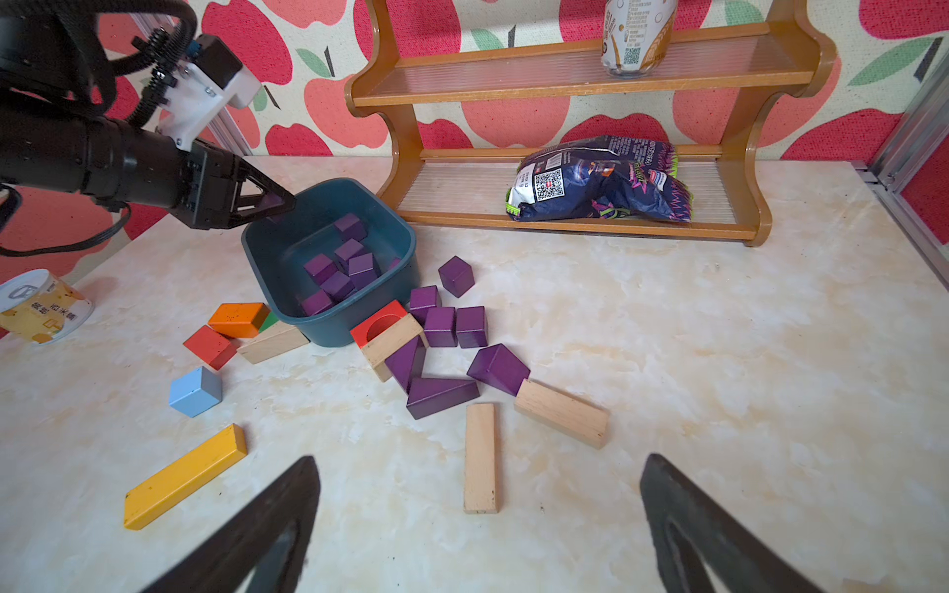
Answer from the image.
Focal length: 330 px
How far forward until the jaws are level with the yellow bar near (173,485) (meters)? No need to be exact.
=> 0.12 m
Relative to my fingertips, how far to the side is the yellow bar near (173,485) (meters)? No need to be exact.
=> 0.26 m to the left
